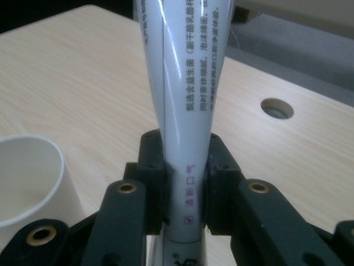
Q1. Does the camera see the tube seen at 181,83 at a greater distance than pixel 257,14? Answer yes or no.
A1. No

Q2. Does the camera see pixel 88,83 at a greater distance than pixel 72,170? Answer yes or no.
A2. Yes

Q3. Does the camera see pixel 72,34 at a greater distance than pixel 132,135? Answer yes or no.
A3. Yes

